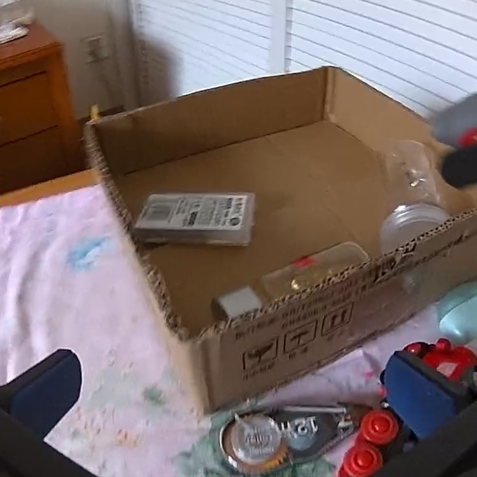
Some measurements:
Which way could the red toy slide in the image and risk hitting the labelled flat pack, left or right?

left

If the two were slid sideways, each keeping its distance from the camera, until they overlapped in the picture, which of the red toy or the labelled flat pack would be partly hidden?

the labelled flat pack

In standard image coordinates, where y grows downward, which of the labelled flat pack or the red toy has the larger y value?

the red toy

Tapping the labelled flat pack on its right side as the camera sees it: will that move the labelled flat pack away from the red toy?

yes

